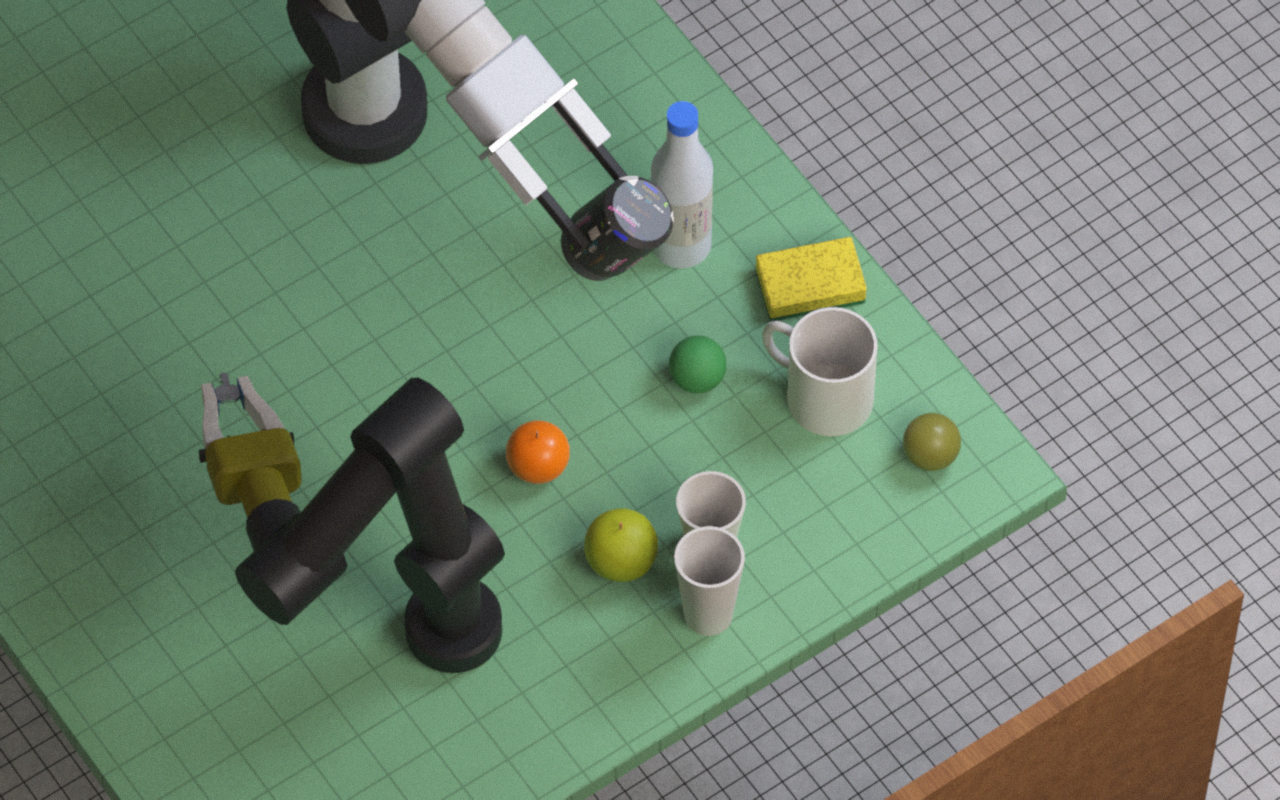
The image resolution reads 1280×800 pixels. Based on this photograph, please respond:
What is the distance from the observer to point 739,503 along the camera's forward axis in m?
5.402

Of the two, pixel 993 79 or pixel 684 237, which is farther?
pixel 993 79

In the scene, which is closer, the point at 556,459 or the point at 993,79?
the point at 556,459

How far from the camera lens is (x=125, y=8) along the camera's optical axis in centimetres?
577.7

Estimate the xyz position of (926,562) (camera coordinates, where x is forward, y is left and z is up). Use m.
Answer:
(5.448, -0.275, -0.156)

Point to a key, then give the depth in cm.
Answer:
[227, 390], 540.9 cm

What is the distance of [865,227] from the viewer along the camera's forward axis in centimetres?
642.9

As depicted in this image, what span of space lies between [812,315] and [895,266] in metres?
0.942

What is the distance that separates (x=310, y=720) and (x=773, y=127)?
1373 mm

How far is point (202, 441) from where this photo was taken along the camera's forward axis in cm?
551.7

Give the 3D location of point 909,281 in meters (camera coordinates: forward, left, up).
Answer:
(6.392, -0.304, 0.134)

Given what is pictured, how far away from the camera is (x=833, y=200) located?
6.447 meters

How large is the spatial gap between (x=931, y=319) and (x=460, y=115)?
1.275 meters

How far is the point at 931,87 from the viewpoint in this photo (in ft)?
21.409

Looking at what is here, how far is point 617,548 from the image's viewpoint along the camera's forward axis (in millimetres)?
5387

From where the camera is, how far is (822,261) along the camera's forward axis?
5.588 meters

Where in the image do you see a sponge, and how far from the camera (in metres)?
(810, 278), 5.578 metres

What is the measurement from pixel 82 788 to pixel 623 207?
3.986 feet

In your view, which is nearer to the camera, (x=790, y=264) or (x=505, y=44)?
(x=505, y=44)
